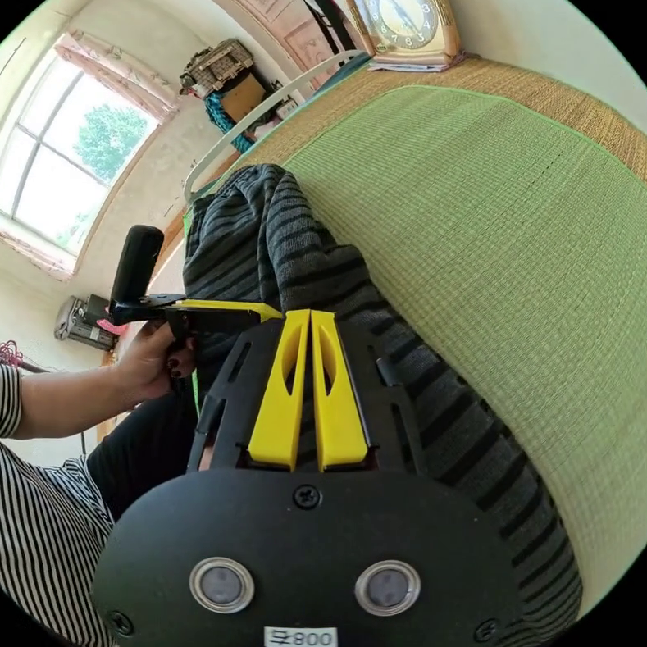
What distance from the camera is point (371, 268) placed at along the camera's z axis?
25.1 cm

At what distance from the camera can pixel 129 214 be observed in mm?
1996

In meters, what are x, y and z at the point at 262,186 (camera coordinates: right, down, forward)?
(-0.093, -0.215, 0.318)

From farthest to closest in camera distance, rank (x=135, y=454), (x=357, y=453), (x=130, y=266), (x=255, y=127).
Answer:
(x=255, y=127) → (x=135, y=454) → (x=130, y=266) → (x=357, y=453)

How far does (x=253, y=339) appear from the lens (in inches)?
3.75

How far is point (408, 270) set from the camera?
22.8 centimetres

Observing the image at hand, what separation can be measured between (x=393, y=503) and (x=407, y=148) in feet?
1.364

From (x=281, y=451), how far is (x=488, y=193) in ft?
1.016

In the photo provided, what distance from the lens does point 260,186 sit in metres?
0.322

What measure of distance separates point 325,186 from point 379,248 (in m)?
0.178

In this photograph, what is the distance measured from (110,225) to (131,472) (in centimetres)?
317.4

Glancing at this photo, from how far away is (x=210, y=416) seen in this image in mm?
67

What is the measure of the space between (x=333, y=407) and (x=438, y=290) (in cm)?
18.0

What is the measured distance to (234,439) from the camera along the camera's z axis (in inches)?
2.39

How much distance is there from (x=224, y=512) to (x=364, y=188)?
1.194 feet

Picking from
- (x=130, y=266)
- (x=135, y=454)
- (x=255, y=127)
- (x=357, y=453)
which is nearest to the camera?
(x=357, y=453)

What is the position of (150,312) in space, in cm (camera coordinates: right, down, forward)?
(-17.1, -1.1, 19.0)

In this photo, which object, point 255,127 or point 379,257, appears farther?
point 255,127

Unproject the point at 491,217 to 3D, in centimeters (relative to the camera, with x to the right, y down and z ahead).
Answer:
(18.2, -11.2, 19.6)

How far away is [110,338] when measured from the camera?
240.2 centimetres

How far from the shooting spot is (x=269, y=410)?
0.231 ft

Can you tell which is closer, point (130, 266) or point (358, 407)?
point (358, 407)
